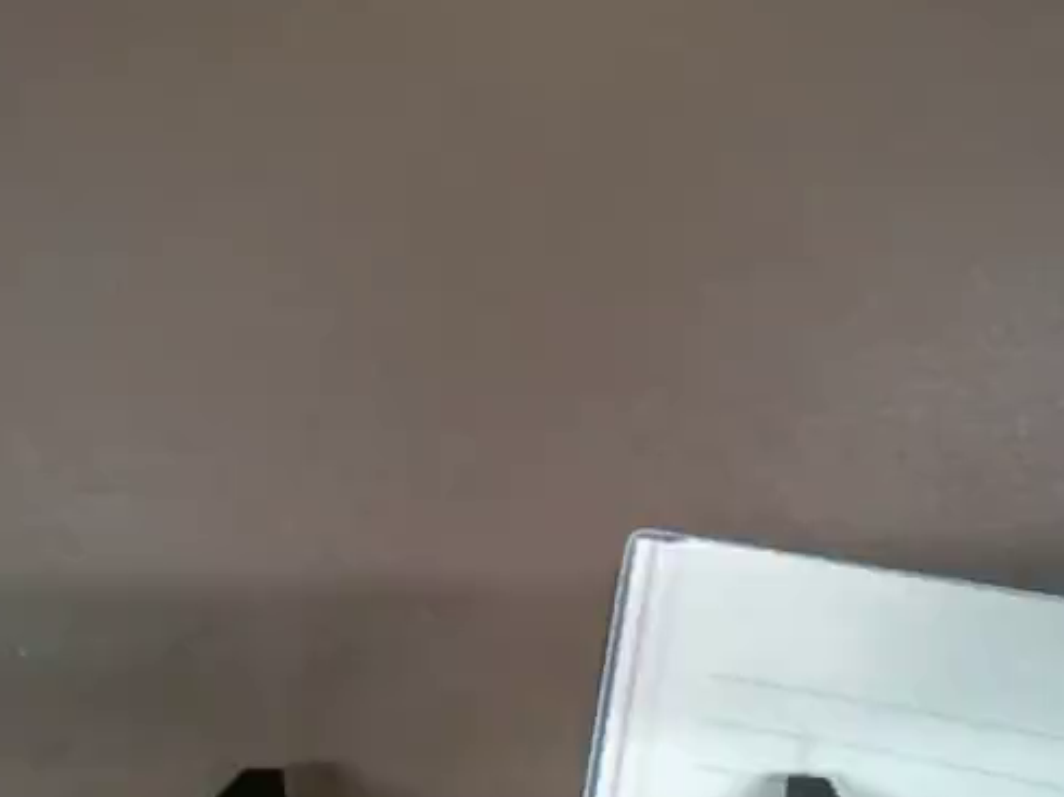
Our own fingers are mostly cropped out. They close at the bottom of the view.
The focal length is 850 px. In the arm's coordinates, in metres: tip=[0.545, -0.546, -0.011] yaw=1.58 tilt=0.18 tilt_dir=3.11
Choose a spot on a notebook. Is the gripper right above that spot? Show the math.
Notebook: pixel (1060, 758)
Spot straight below the gripper: (539, 784)
Gap right in the picture ≈ 0.088 m
Gap up in the picture ≈ 0.009 m
Picture right, in the arm's axes = (cos(yaw), sin(yaw)) = (cos(1.58), sin(1.58)) = (-0.009, 1.000)
Picture up, in the arm's axes = (-sin(yaw), cos(yaw)) = (-1.000, -0.009)
Move = gap right × picture right + gap up × picture up = 0.088 × (-0.009, 1.000) + 0.009 × (-1.000, -0.009) = (-0.010, 0.088) m
New position = tip + move = (0.545, -0.546) + (-0.010, 0.088) = (0.535, -0.458) m
Length of the move = √((-0.010)² + 0.088²) = 0.089 m
Lined up (within 0.02 m)? 0.089 ≥ 0.02, so no
